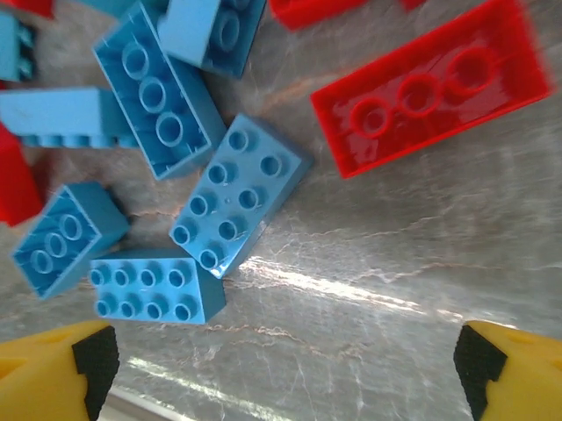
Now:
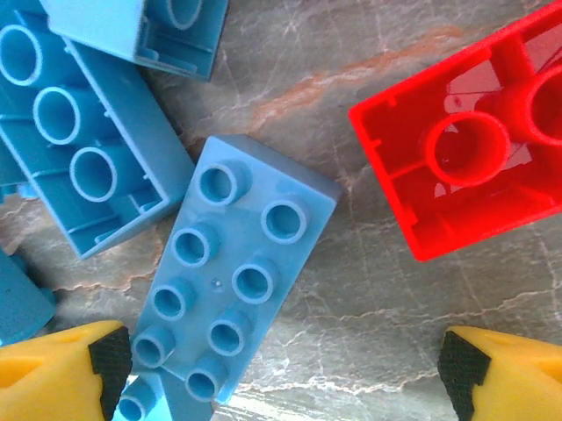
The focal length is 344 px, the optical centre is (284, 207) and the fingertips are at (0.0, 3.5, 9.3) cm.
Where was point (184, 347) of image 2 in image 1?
[202, 235]
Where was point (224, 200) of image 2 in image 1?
[240, 150]
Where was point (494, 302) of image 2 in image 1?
[406, 224]
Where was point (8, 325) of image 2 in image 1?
[103, 228]
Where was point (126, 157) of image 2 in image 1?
[189, 121]
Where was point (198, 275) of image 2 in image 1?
[218, 192]
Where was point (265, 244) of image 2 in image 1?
[259, 177]
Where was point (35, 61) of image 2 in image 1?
[144, 65]
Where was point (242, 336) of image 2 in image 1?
[237, 230]
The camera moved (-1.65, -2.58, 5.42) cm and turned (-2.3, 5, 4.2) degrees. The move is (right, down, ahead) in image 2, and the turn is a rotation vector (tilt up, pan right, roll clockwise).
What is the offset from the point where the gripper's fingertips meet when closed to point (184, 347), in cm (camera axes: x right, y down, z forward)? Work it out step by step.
Same point in image 1: (202, 235)
Lens distortion: small
Corrected for the turn = (202, 235) rotated by (2.3, -5, -4.2) degrees = (172, 229)
Shift in y = 229 - 347 = -118 px
Pixels from centre = 229 - 207 = 22 px
Depth = (focal length × move down - pixels from centre × move ahead) / shift = (344 × (-2.58) - 22 × 5.42) / (-118) = (-887.52 - 119.24) / (-118) = -1006.76 / (-118) = 8.5 cm
Right of the camera = (x - centre x) × depth / focal length = (184 - 284) × 8.5 / 344 = -2.5 cm
Down from the camera = (y - centre y) × depth / focal length = (347 - 207) × 8.5 / 344 = 3.5 cm
Offset = (right, down, depth) - fingertips = (-2.5, 3.5, 8.5) - (0.0, 3.5, 9.3) = (-2.5, 0.0, -0.8) cm
Between the fingers? maybe
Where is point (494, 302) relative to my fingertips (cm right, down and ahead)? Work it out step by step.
Same point in image 1: (406, 224)
Lens distortion: small
Corrected for the turn = (406, 224) rotated by (2.3, -5, -4.2) degrees = (373, 202)
Shift in x = 373 - 494 = -121 px
Pixels from centre = 373 - 284 = 89 px
Depth = (focal length × move right - pixels from centre × move ahead) / shift = (344 × (-1.65) - 89 × 5.42) / (-121) = (-567.6 - 482.38) / (-121) = -1049.98 / (-121) = 8.7 cm
Right of the camera = (x - centre x) × depth / focal length = (494 - 284) × 8.7 / 344 = 5.3 cm
Down from the camera = (y - centre y) × depth / focal length = (302 - 207) × 8.7 / 344 = 2.4 cm
Offset = (right, down, depth) - fingertips = (5.3, 2.4, 8.7) - (0.0, 3.5, 9.3) = (5.3, -1.1, -0.6) cm
Between the fingers? no
